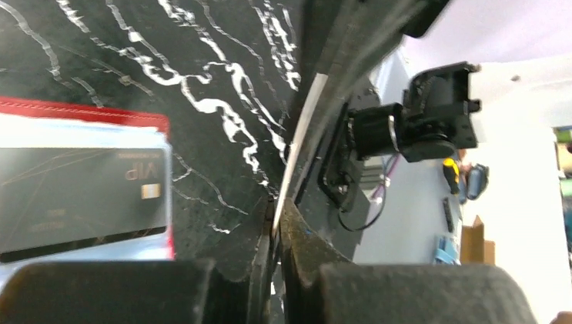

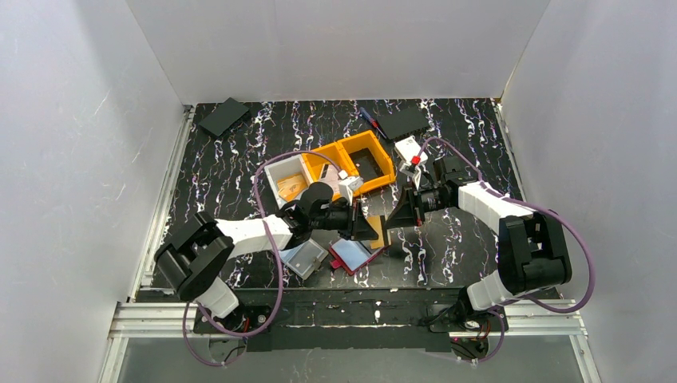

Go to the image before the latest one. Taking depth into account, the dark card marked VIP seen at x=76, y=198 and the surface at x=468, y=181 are 827 millimeters apart.
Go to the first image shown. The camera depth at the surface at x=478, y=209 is 2374 millimeters.
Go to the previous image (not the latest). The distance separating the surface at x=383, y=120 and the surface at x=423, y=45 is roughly 314 millimeters.
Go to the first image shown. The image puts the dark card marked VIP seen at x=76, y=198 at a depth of 170 millimeters.
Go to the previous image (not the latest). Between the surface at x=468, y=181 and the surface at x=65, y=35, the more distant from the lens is the surface at x=468, y=181.
